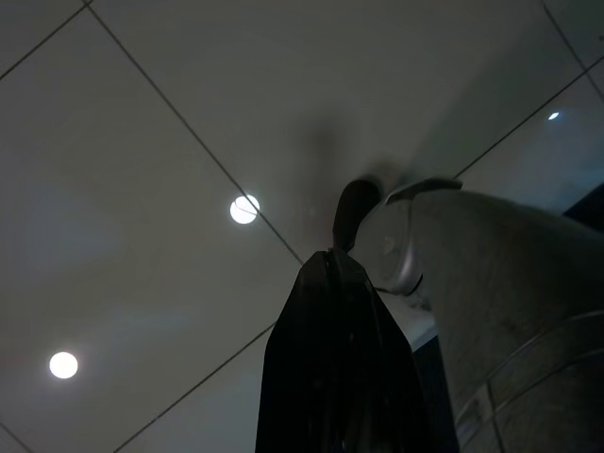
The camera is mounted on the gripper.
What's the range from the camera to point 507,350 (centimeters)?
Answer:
It's 13 centimeters away.
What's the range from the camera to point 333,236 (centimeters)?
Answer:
It's 64 centimeters away.
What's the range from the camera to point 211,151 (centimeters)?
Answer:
It's 61 centimeters away.
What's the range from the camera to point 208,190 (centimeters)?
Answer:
It's 62 centimeters away.
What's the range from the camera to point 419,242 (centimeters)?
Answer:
It's 24 centimeters away.
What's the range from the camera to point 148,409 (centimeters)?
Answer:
It's 66 centimeters away.
